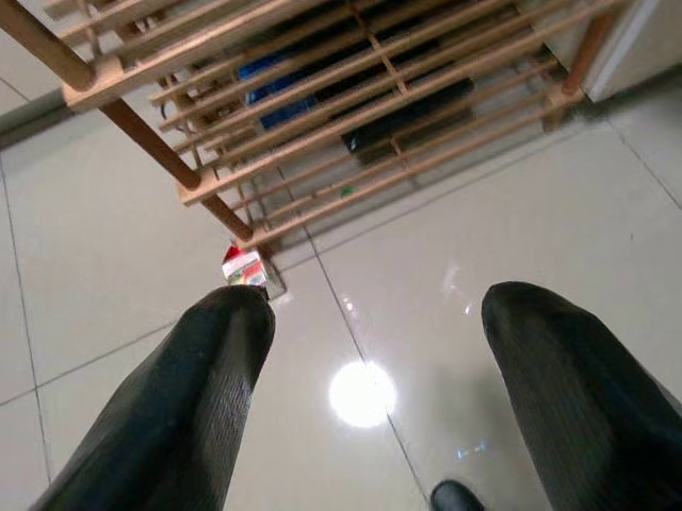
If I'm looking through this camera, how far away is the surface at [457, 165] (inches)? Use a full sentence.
The surface at [457, 165] has a depth from the camera of 31.0in.

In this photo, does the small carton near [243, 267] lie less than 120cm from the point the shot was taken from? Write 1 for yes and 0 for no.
1

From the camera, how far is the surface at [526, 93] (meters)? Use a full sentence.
Seen from the camera, the surface at [526, 93] lies at a depth of 0.775m.

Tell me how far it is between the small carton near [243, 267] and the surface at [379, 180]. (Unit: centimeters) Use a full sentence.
distance from the small carton near [243, 267] to the surface at [379, 180] is roughly 28.6cm

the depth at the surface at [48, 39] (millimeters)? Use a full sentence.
The camera is separated from the surface at [48, 39] by 321mm.

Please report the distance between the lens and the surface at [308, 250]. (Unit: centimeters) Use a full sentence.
The surface at [308, 250] has a depth from the camera of 79.5cm.

